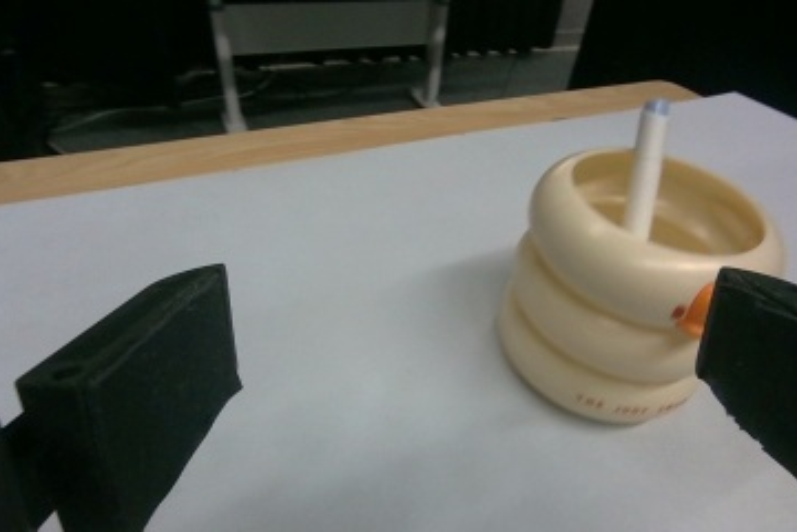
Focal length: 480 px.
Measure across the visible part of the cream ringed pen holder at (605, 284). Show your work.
Actual span ≈ 12.7 cm
Edges: (539, 391), (703, 168)
Span in the image = sqrt((703 - 539)^2 + (391 - 168)^2) = 277 px
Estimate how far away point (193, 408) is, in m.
0.073
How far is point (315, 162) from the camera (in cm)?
37.7
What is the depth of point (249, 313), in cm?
25.6
